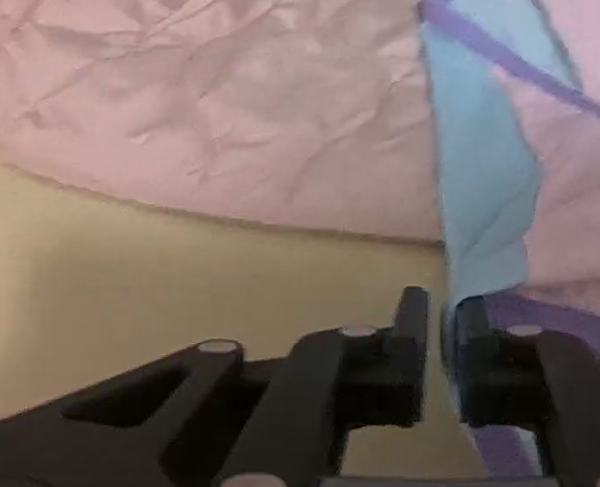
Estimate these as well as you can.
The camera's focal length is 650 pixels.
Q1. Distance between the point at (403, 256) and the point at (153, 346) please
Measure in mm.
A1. Best guess: 85 mm.

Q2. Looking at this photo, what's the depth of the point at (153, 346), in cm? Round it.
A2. It's about 19 cm away.

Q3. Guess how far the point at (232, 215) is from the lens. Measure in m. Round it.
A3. About 0.22 m.

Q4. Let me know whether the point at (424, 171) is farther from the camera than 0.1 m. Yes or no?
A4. Yes

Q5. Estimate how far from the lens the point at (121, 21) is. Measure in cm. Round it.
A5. Approximately 28 cm.

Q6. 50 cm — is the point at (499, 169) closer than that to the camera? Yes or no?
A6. Yes

